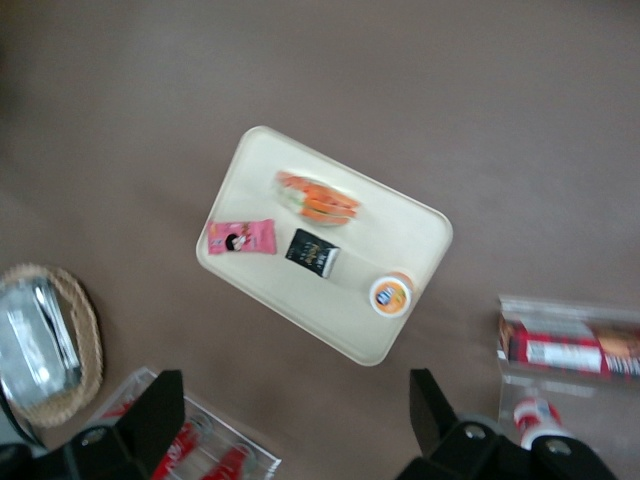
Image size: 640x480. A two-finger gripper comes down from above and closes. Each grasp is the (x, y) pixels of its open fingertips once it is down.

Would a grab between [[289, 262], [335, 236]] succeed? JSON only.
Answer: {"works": true}

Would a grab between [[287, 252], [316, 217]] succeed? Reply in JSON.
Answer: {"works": false, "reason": "blocked"}

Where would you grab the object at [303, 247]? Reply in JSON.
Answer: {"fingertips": [[307, 272], [324, 231]]}

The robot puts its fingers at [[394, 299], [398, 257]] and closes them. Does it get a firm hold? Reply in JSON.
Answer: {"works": false, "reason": "finger_hits_object"}

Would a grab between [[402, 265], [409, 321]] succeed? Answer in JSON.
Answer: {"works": true}

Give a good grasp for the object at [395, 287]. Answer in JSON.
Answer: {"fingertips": [[371, 276], [414, 311]]}

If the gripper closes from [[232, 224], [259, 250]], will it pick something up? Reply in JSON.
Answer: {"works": false, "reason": "too_narrow"}

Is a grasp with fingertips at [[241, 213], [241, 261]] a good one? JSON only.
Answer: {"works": true}

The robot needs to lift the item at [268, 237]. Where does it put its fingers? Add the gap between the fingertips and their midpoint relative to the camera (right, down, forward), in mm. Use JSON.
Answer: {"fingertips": [[245, 217], [246, 256]], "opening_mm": 68, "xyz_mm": [-134, -6, 662]}

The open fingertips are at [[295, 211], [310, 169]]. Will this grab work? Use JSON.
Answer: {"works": true}

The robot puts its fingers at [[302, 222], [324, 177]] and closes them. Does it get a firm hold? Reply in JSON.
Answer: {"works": true}

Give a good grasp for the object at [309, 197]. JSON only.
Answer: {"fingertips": [[307, 222], [325, 180]]}

